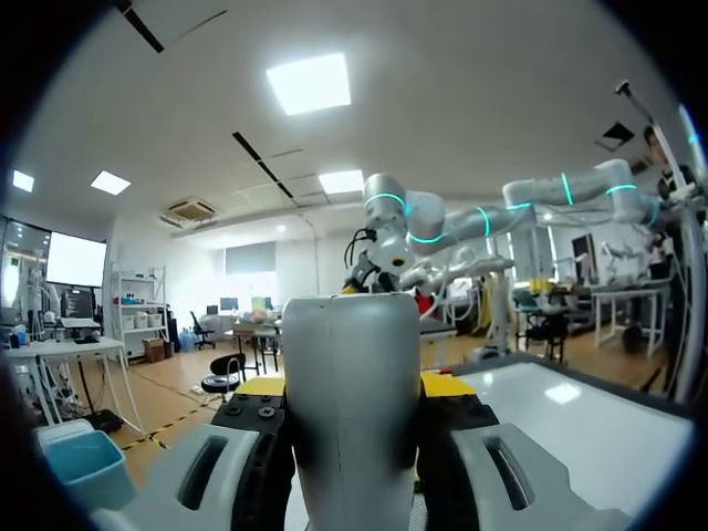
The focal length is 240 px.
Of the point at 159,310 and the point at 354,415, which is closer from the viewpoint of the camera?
the point at 354,415

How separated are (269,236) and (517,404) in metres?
5.033

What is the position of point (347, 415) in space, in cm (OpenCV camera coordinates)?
(-0.4, 4.8, 7.0)

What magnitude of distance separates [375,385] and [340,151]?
2.797m

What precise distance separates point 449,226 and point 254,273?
15.784 ft

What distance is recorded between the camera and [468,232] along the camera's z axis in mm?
582

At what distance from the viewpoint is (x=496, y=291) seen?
201.5 centimetres

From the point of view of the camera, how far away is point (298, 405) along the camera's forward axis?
73mm

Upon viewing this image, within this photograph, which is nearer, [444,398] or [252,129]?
[444,398]

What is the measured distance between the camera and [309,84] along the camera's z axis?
1.342 metres

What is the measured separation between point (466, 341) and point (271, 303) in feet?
12.610

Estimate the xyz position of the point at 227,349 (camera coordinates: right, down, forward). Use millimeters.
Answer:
(-2776, 1586, 4188)

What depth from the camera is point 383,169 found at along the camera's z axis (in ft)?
9.636

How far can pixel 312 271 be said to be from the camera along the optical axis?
4738 mm

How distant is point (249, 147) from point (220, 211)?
202.2 cm

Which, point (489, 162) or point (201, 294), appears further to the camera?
point (201, 294)

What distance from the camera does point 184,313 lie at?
393.9cm

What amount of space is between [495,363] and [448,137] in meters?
2.486

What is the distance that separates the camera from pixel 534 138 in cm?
189.0

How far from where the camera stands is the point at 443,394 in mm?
80

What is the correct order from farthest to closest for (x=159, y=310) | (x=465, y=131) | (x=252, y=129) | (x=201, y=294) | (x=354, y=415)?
(x=201, y=294) > (x=159, y=310) > (x=465, y=131) > (x=252, y=129) > (x=354, y=415)

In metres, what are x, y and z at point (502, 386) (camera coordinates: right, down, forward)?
(0.335, 0.265, 0.427)

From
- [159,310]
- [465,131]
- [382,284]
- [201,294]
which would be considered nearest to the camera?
[382,284]
